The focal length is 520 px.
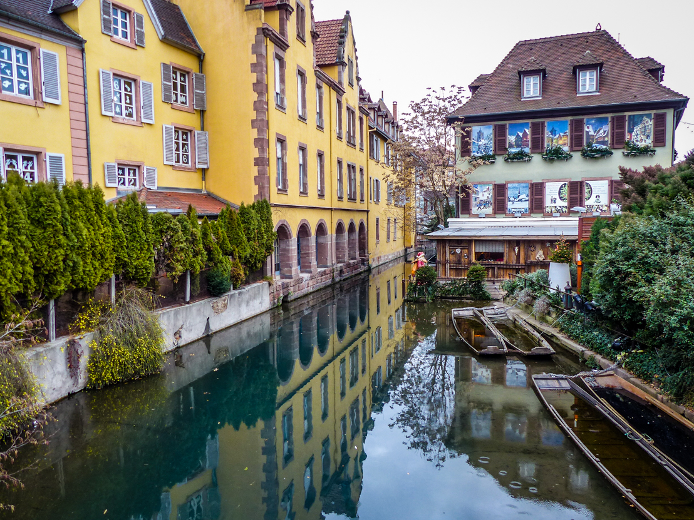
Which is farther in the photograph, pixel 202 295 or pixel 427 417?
pixel 202 295

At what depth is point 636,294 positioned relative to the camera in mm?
9602

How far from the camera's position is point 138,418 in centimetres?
908

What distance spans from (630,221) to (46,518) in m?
11.4

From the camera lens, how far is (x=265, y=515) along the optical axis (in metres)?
6.29

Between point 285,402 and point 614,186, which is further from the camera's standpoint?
point 614,186

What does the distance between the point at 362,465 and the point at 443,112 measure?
23.4 meters

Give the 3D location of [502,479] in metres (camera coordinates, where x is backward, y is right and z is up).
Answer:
(-7.01, 2.11, -2.99)

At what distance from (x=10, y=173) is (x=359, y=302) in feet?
47.7

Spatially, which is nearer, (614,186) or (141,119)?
(141,119)

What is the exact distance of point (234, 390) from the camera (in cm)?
1089

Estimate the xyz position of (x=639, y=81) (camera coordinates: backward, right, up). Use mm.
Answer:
(-24703, 14001, 8584)

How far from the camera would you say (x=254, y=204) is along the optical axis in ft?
61.0

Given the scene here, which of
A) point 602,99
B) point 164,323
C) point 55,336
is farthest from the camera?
point 602,99

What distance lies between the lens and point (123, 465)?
750 cm

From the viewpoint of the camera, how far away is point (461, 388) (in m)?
10.8

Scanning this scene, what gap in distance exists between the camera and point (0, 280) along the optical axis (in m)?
8.20

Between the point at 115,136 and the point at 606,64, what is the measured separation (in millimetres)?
23308

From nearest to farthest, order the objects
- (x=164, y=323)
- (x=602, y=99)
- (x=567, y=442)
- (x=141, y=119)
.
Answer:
(x=567, y=442), (x=164, y=323), (x=141, y=119), (x=602, y=99)

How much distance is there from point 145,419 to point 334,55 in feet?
81.7

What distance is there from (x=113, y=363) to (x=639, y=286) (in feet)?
34.1

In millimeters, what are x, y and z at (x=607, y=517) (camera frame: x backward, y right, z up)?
(-5980, 3026, -2986)

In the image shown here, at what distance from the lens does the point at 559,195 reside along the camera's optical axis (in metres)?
25.6
